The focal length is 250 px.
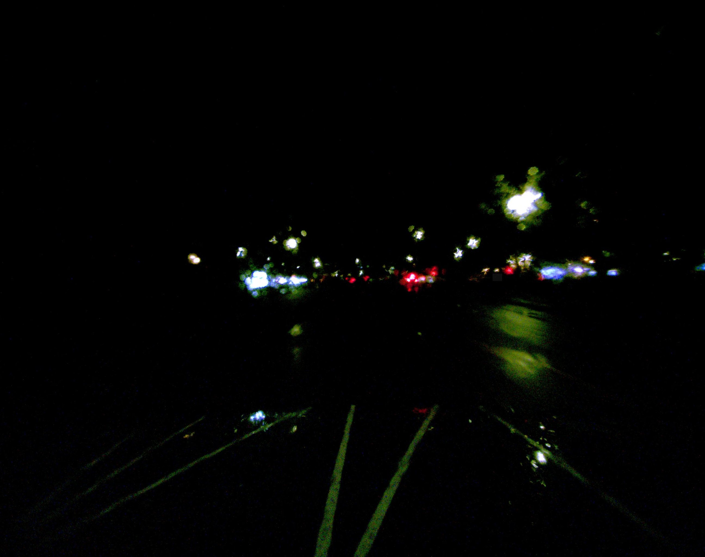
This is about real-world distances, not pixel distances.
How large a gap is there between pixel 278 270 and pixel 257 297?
32.7m

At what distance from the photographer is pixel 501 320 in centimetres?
889

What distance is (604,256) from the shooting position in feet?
171

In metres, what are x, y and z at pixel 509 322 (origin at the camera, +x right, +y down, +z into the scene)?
(5.30, 1.41, 8.42)

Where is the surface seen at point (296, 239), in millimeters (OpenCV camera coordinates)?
(-9024, -6593, 38770)

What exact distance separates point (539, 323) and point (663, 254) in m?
69.3

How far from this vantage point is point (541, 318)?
931 centimetres

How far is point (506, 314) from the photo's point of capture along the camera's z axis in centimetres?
1041

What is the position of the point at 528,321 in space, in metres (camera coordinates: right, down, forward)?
(6.26, 1.43, 8.88)

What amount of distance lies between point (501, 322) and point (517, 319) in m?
1.05

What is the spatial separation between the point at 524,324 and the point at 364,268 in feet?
115

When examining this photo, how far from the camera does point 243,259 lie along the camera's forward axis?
2412 inches

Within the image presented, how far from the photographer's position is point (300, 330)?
8222 mm

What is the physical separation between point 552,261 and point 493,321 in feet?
202

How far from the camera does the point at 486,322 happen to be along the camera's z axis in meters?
8.61

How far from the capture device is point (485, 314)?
10.4m

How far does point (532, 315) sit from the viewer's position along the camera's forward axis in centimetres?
982
